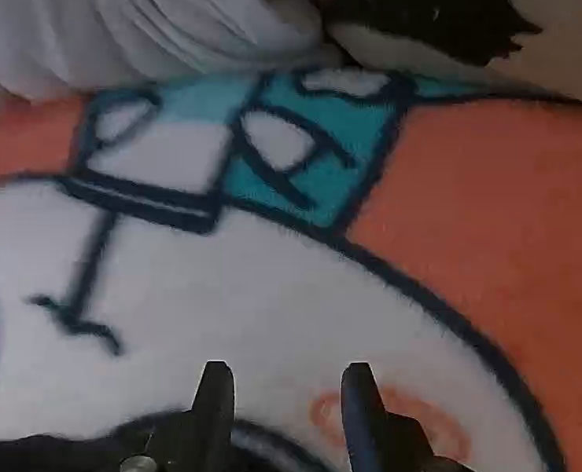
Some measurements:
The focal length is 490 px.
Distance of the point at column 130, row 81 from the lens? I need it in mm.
I'd estimate 231 millimeters.
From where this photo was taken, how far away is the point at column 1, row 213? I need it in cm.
The point at column 1, row 213 sits about 20.9 centimeters away.
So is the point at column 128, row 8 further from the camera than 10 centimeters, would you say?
Yes.
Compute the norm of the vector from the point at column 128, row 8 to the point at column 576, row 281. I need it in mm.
Looks like 210 millimeters.
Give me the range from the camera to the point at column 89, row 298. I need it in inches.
Roughly 6.6 inches.
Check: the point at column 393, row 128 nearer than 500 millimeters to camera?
Yes.
